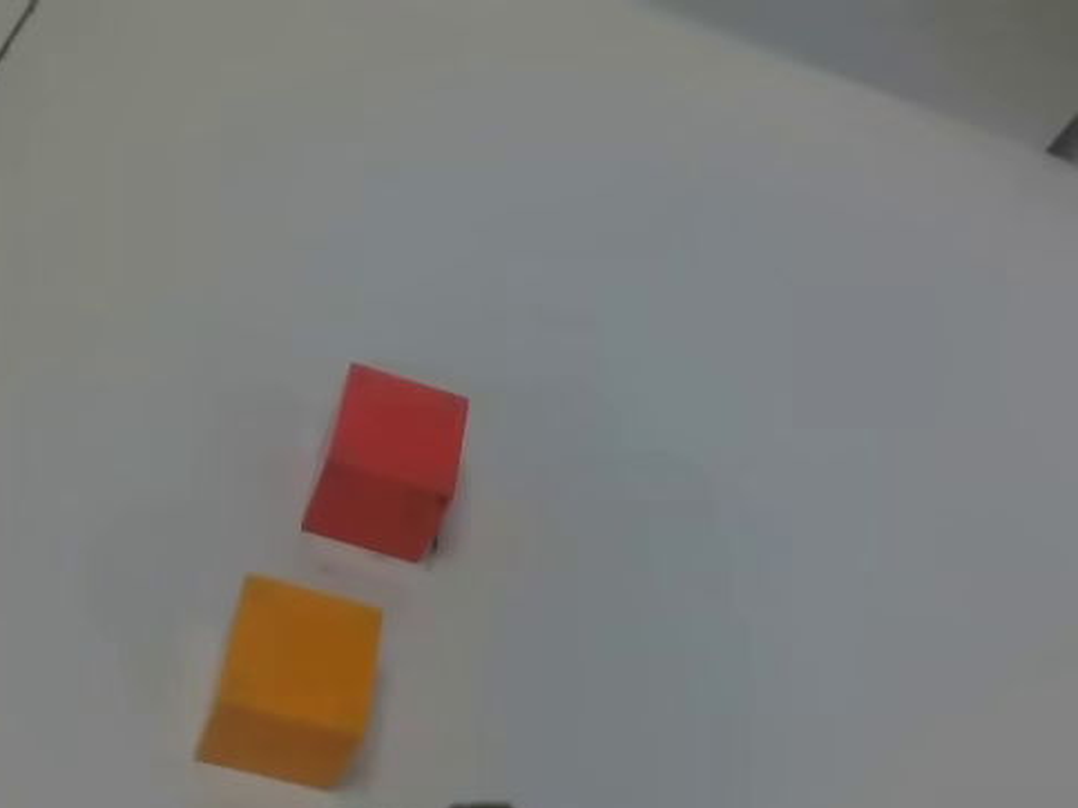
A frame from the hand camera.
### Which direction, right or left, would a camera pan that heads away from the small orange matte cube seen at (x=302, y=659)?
Right.

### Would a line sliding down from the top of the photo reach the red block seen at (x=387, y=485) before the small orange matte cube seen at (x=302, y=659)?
Yes.

